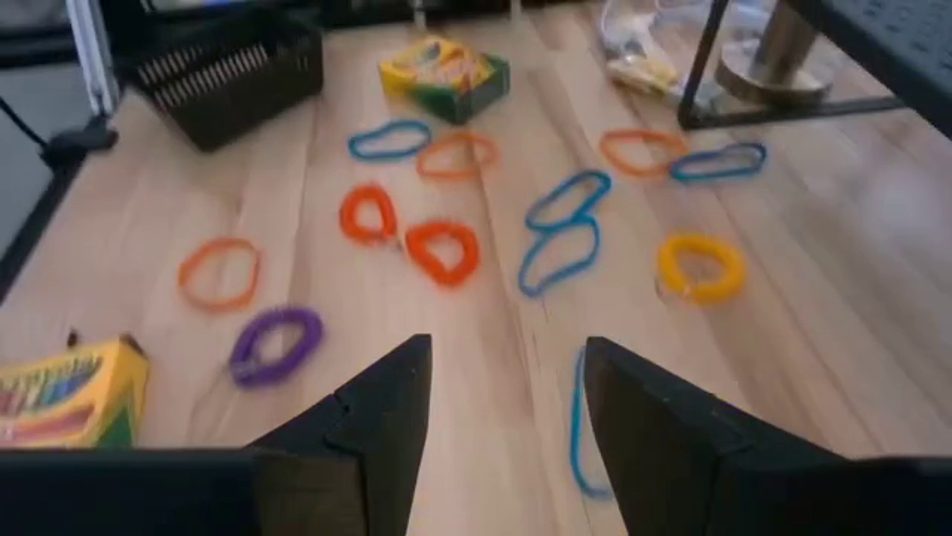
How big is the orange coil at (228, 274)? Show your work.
True size ≈ 5.6 cm
Edges: (179, 274), (258, 274)
Size in pixels = 258 − 179 = 79 px
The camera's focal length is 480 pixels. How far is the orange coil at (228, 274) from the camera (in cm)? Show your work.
Depth = focal length × true size ÷ size in pixels = 480 × 5.6 ÷ 79 = 34.0 cm
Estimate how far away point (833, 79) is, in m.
0.419
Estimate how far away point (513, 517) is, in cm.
22.2
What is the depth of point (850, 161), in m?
0.361
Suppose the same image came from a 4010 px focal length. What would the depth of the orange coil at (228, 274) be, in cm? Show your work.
Depth = focal length × true size ÷ size in pixels = 4010 × 5.6 ÷ 79 = 284.3 cm
